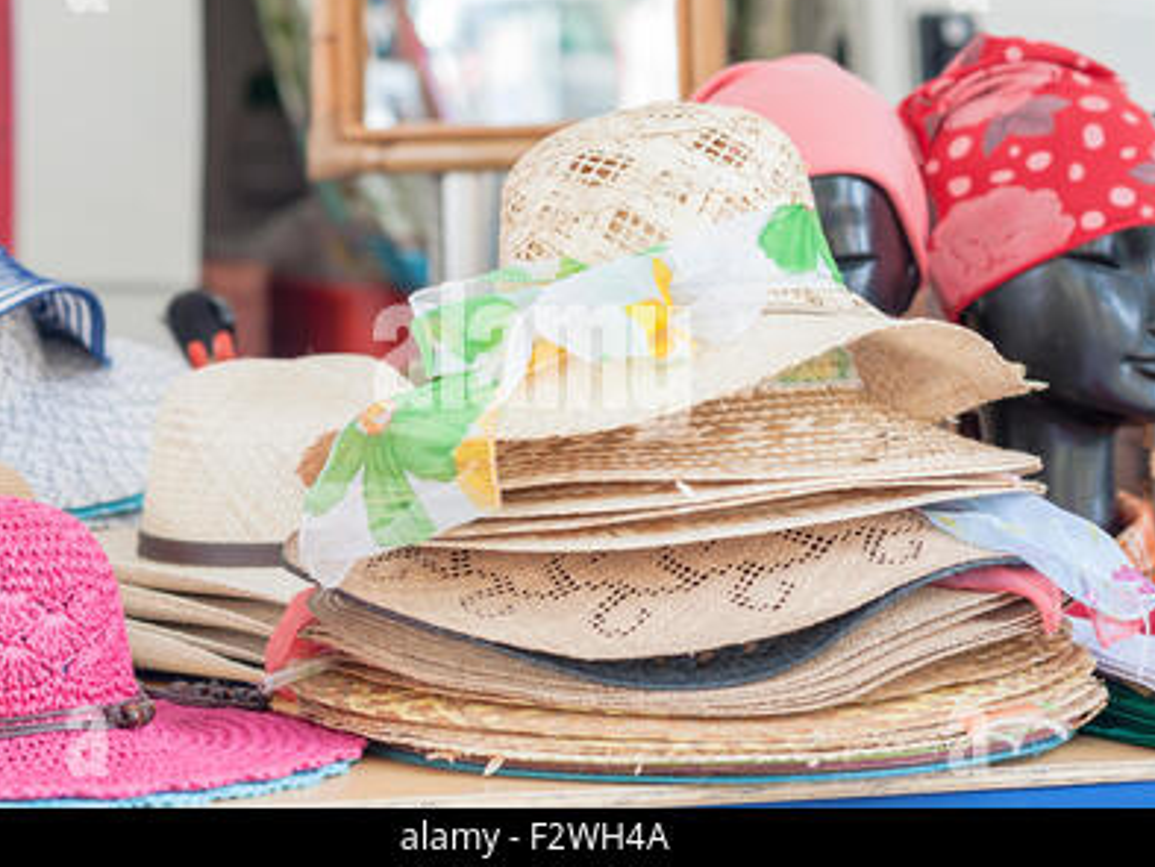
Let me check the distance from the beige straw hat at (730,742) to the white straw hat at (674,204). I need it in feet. 1 ft
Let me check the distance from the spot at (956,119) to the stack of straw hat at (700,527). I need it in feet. 2 ft
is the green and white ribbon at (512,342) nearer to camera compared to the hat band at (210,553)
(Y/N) Y
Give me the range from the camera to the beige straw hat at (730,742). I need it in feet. 4 ft
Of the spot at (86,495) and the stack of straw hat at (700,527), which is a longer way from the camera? the spot at (86,495)
